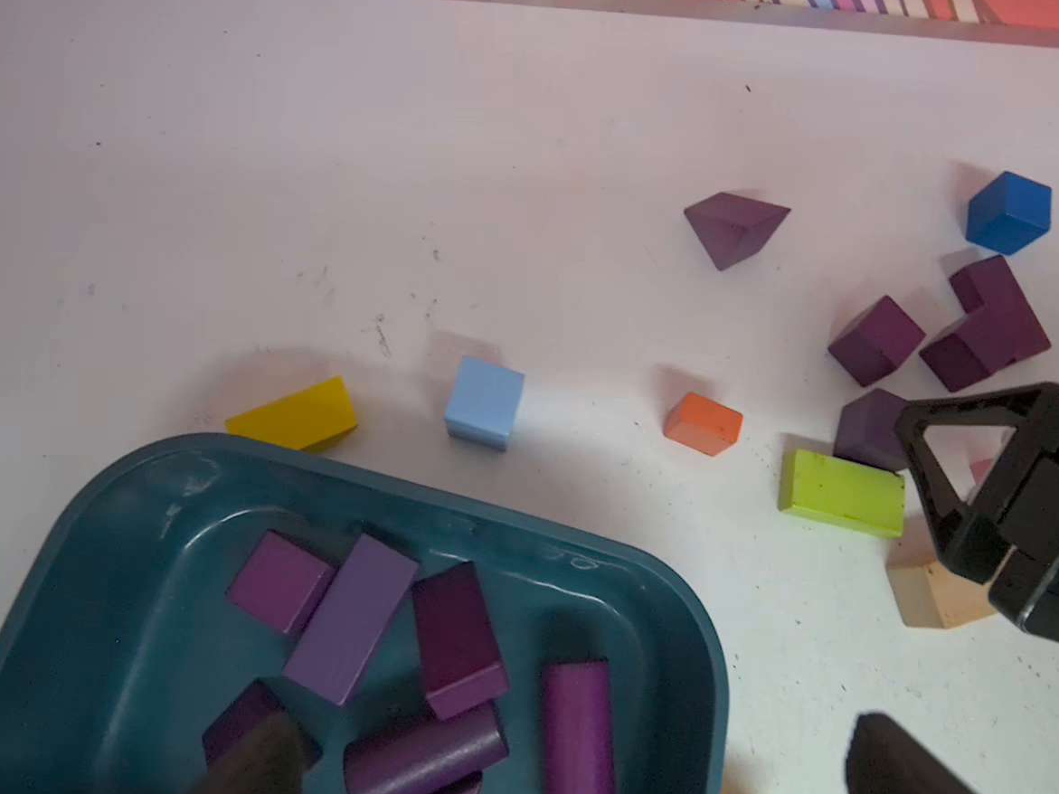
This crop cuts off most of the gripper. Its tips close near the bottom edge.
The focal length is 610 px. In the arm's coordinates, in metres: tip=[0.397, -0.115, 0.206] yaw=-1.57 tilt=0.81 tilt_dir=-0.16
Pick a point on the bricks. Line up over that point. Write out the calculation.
Bricks: at (459, 638)
Where the gripper would land: (509, 679)
Offset right in the image ≈ -0.020 m
Offset up in the image ≈ 0.015 m
Image right, in the arm's axes = (cos(yaw), sin(yaw)) = (cos(-1.57), sin(-1.57)) = (0.001, -1.000)
Image up, in the arm's axes = (-sin(yaw), cos(yaw)) = (1.000, 0.001)
Move = offset right * image right + offset up * image up = -0.020 * (0.001, -1.000) + 0.015 * (1.000, 0.001) = (0.015, 0.020) m
Target = tip + move = (0.397, -0.115) + (0.015, 0.020) = (0.412, -0.095) m
Length of the move = sqrt(0.015^2 + 0.020^2) = 0.025 m
Lined up before moving (within 0.02 m)? 0.025 >= 0.02, so no
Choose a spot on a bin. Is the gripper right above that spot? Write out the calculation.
Bin: at (125, 674)
Where the gripper would land: (509, 679)
Offset right in the image ≈ -0.153 m
Offset up in the image ≈ 0.002 m
Image right, in the arm's axes = (cos(yaw), sin(yaw)) = (cos(-1.57), sin(-1.57)) = (0.001, -1.000)
Image up, in the arm's axes = (-sin(yaw), cos(yaw)) = (1.000, 0.001)
Move = offset right * image right + offset up * image up = -0.153 * (0.001, -1.000) + 0.002 * (1.000, 0.001) = (0.002, 0.153) m
Target = tip + move = (0.397, -0.115) + (0.002, 0.153) = (0.399, 0.038) m
Length of the move = sqrt(0.002^2 + 0.153^2) = 0.153 m
Lined up (within 0.02 m)? 0.153 >= 0.02, so no
